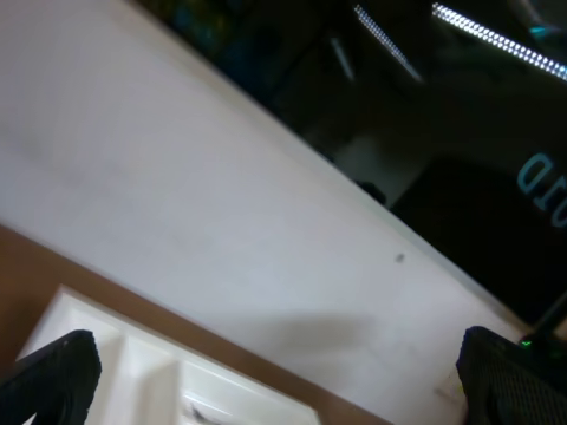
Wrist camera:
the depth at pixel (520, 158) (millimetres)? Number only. 708
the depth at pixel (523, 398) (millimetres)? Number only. 72
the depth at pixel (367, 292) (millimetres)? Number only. 777
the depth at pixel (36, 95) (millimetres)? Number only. 537
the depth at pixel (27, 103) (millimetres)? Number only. 538
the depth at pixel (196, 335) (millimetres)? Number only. 654
